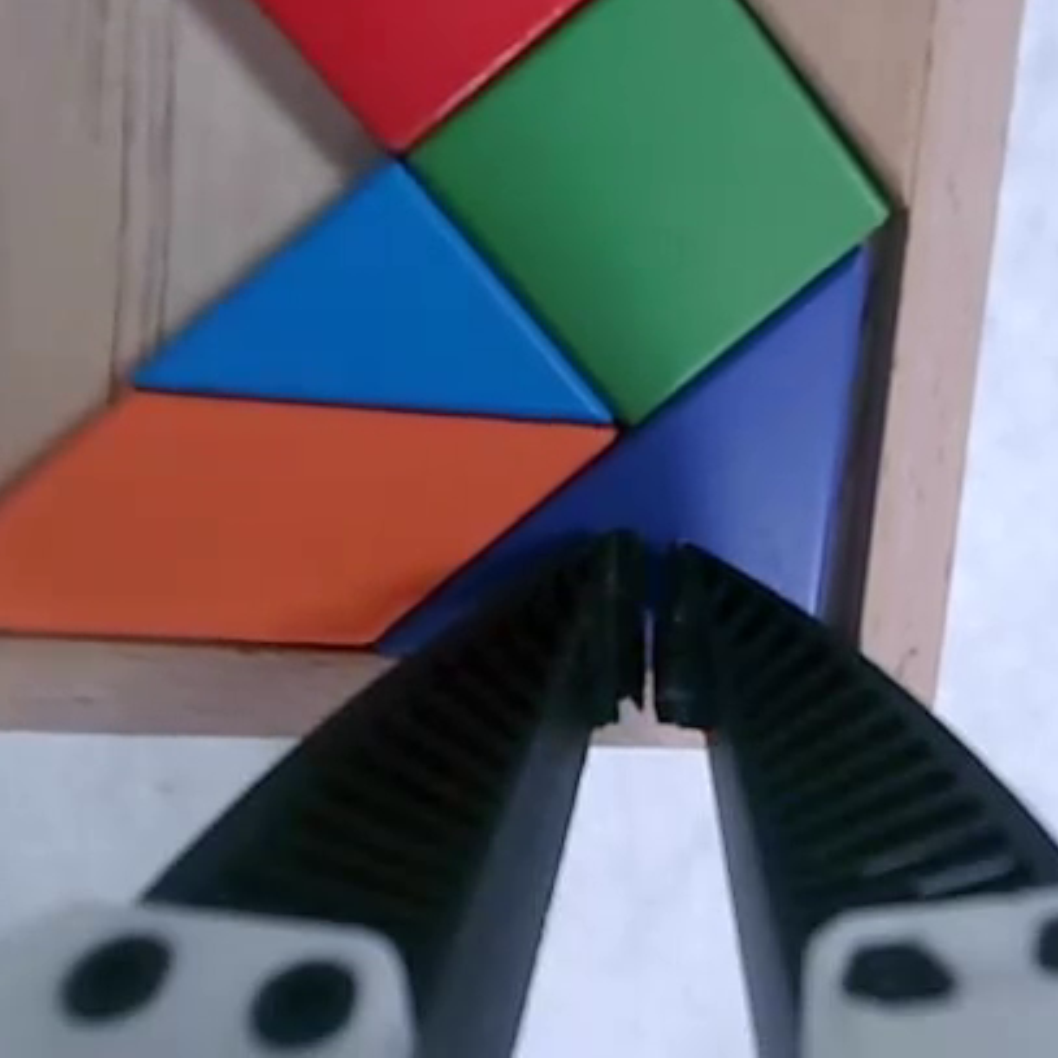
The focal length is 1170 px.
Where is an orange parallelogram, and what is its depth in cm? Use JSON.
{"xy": [237, 526], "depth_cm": 11.8}
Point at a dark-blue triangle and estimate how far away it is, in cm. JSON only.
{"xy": [742, 464], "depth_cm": 12.3}
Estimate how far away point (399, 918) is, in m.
0.080
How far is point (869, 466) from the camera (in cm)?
12.5
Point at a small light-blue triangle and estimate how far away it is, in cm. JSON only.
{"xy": [378, 318], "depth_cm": 11.5}
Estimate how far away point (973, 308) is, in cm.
12.3
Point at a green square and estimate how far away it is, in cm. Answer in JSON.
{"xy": [653, 175], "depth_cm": 11.5}
